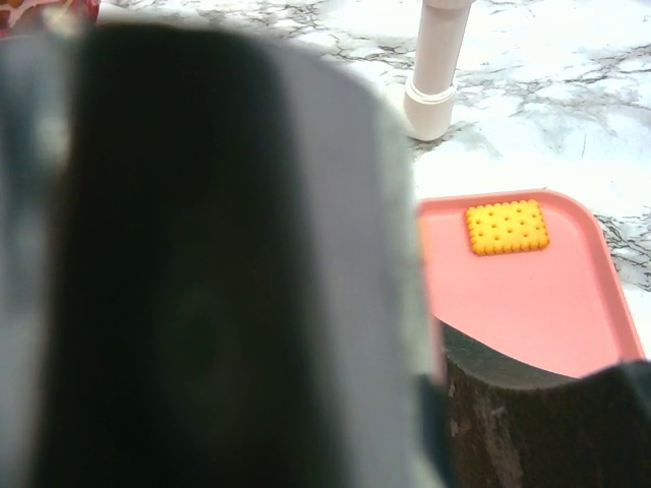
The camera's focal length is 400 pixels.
The surface at 479,164 has a depth from the camera of 0.29 m.
The distance between the lens and the surface at 558,334 is 0.23 m.
distance from the surface at 479,164 to the surface at 283,40 is roughly 0.21 m
From the viewpoint, the surface at 283,40 is farther than the surface at 499,217 by approximately 0.11 m.
Measured from the camera, the surface at 583,54 is 0.31 m away.
Looking through the camera, the surface at 437,175 is about 0.29 m away.
The Euclidean distance from the surface at 437,175 to the surface at 499,217 measures 0.05 m.
